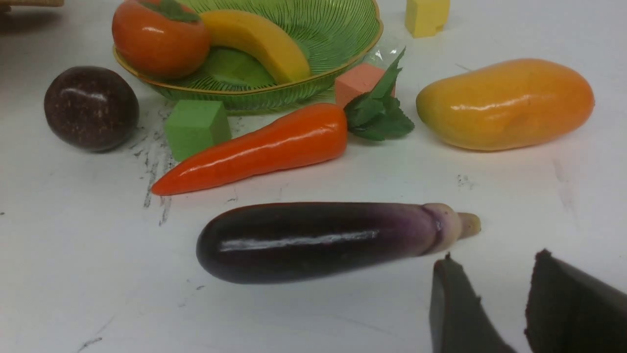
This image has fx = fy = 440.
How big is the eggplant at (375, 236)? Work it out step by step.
Physical size ≈ 16.9 cm
Edges: (196, 247), (479, 231)
Size in pixels = √((479 − 196)² + (247 − 231)²) = 283 px
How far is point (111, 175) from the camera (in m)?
0.337
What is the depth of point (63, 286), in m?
0.266
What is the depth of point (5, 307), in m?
0.257
